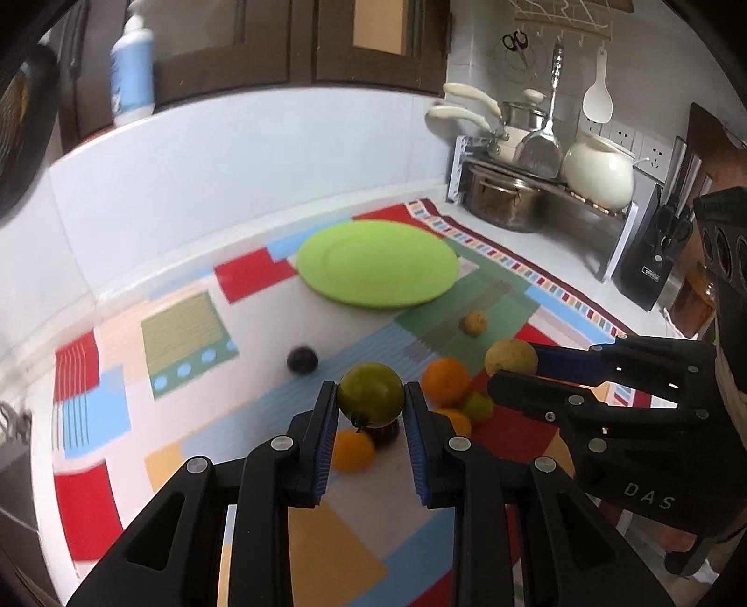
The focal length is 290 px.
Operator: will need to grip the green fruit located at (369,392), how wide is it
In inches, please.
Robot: ~1.1 in.
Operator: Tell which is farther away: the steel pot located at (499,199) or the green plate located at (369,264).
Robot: The steel pot.
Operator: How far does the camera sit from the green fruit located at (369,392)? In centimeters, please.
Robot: ~10.6 cm.
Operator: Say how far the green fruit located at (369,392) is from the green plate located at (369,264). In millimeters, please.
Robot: ~302 mm.
